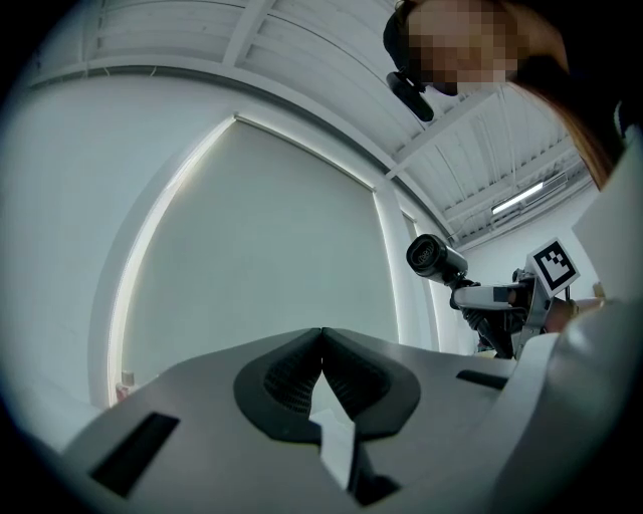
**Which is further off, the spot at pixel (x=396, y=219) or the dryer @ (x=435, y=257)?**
That's the spot at pixel (x=396, y=219).

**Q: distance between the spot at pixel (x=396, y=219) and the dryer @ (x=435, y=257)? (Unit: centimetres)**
Around 145.0 cm.

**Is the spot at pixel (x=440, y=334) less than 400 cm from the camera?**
yes

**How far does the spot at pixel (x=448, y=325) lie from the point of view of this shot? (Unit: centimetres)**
Roughly 161.7 cm.

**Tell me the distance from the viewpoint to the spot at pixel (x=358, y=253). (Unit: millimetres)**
1113 mm from the camera.

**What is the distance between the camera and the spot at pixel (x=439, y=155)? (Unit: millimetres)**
About 1520 mm.

